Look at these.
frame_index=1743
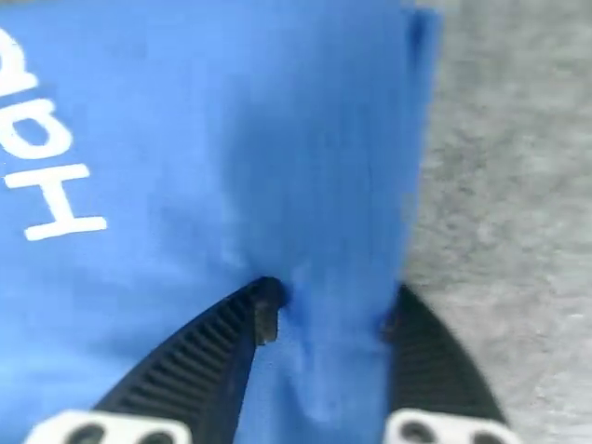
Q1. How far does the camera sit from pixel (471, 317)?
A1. 11.8 centimeters.

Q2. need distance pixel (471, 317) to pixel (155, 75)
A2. 10.2 centimeters.

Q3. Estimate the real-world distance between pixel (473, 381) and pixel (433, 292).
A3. 3.0 centimeters.

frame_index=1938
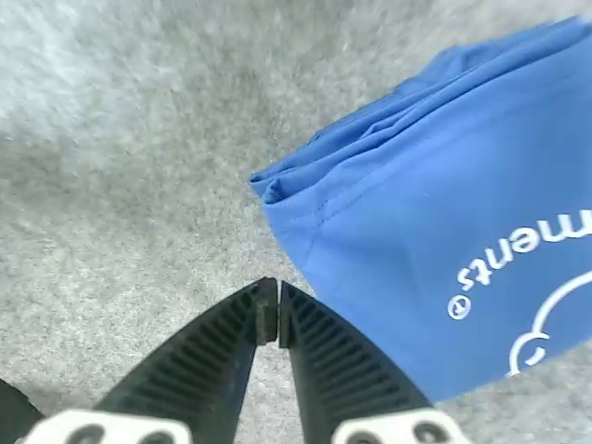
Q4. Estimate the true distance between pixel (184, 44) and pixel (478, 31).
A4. 12.8 centimeters.

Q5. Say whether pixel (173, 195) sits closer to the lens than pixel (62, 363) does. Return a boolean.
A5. True

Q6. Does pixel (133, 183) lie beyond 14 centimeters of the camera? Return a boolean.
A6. True

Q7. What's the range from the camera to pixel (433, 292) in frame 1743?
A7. 11.3 centimeters.

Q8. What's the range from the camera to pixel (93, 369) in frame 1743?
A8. 13.2 centimeters.

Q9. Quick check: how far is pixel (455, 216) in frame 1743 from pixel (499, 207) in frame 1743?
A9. 1.0 centimeters.

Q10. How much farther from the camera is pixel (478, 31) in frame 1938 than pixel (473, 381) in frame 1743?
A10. 9.4 centimeters.

